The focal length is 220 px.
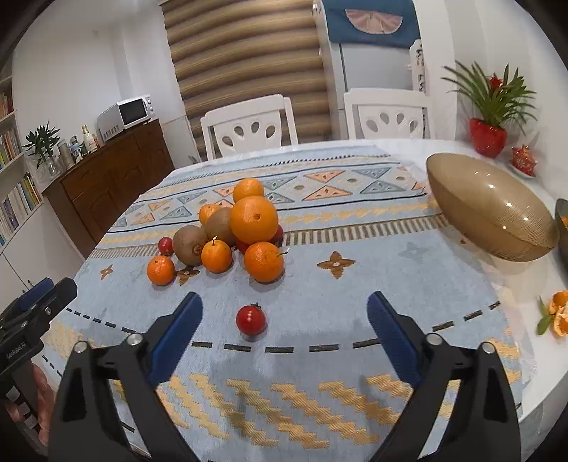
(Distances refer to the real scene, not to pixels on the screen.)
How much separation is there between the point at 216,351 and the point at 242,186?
264 millimetres

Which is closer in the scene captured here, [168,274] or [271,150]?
[168,274]

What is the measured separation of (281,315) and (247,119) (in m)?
0.775

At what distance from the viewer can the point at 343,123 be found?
113.3 centimetres

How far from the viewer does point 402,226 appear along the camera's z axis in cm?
27.8

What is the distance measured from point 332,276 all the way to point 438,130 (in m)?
0.878

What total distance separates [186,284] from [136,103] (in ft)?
6.118

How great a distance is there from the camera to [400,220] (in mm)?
287

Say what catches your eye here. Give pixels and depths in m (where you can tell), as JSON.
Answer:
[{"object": "lone red tomato", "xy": [251, 319], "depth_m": 0.187}, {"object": "table", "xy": [533, 373]}, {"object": "brown bowl", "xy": [497, 199]}]

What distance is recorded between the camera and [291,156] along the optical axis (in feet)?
1.857

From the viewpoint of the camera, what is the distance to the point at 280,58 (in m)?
1.370

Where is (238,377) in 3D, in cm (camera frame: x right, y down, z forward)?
(-4.1, 12.8, 16.3)

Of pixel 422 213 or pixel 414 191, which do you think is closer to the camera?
pixel 422 213

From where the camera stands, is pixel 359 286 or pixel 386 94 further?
pixel 386 94

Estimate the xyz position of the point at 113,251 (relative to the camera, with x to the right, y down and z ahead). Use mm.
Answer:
(-364, 35, 361)

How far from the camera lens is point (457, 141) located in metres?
0.573

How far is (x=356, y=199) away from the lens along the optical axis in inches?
13.62

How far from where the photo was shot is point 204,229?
0.299 m
